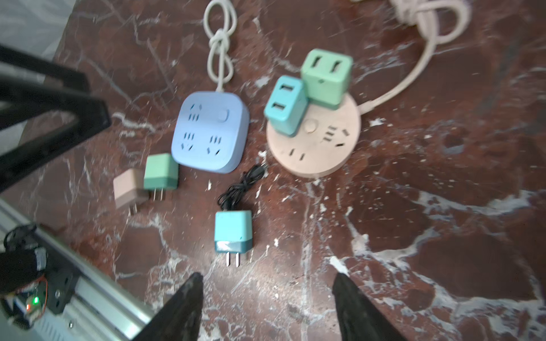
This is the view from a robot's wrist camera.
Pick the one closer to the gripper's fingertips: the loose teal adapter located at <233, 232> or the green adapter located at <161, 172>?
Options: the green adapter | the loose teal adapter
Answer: the loose teal adapter
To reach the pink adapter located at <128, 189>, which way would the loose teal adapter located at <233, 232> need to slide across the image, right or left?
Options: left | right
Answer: left
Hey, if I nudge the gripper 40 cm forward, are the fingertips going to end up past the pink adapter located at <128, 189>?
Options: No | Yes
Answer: Yes
